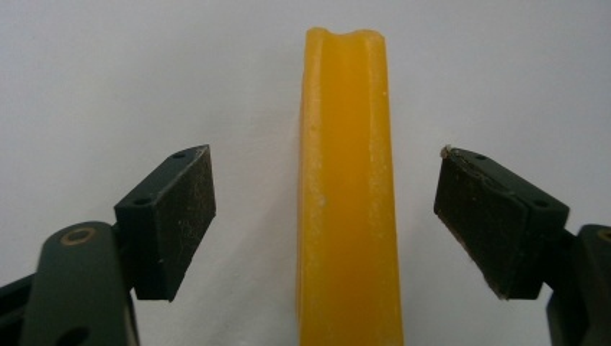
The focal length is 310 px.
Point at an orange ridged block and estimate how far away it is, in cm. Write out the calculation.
Pixel: (349, 296)
Opposite edges: (300, 190), (392, 185)
Span in the image = sqrt((392 - 300)^2 + (190 - 185)^2) = 92 px
Actual span ≈ 3.0 cm
Depth = focal length * actual span / span in the image = 310 * 3.0 / 92 = 10.1 cm
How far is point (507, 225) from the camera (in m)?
0.074
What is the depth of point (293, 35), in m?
0.191
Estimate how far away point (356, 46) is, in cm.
11.6
